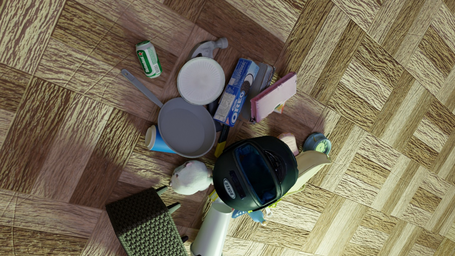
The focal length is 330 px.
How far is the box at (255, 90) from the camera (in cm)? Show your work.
Edge pixels: (267, 63), (246, 121)
Physical span ≈ 21.5 cm
Span in the image = √((267 − 246)² + (121 − 63)²) = 62 px
Distance from the camera = focal length × physical span / span in the image = 330 × 21.5 / 62 = 114.4 cm
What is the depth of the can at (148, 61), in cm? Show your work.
Edge pixels: (142, 41), (155, 77)
Physical span ≈ 11.2 cm
Span in the image = √((155 − 142)² + (77 − 41)²) = 38 px
Distance from the camera = focal length × physical span / span in the image = 330 × 11.2 / 38 = 97.3 cm
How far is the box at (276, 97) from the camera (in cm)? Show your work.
Edge pixels: (251, 113), (296, 79)
Physical span ≈ 19.6 cm
Span in the image = √((296 − 251)² + (113 − 79)²) = 56 px
Distance from the camera = focal length × physical span / span in the image = 330 × 19.6 / 56 = 115.5 cm
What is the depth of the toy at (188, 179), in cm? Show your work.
Edge pixels: (169, 182), (212, 182)
Physical span ≈ 15.3 cm
Span in the image = 212 − 169 = 43 px
Distance from the camera = focal length × physical span / span in the image = 330 × 15.3 / 43 = 117.4 cm
